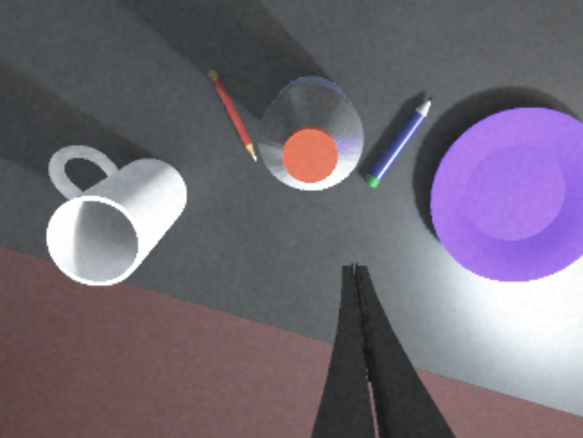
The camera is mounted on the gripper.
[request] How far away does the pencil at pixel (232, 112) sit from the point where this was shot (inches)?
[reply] 16.2 in
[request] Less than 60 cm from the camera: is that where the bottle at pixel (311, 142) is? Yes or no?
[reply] Yes
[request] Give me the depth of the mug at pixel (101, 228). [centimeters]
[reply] 40.8 cm
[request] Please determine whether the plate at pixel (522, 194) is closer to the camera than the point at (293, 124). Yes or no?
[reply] No
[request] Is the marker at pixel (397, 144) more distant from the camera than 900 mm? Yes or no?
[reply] No
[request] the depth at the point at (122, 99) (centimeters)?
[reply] 41.9 cm
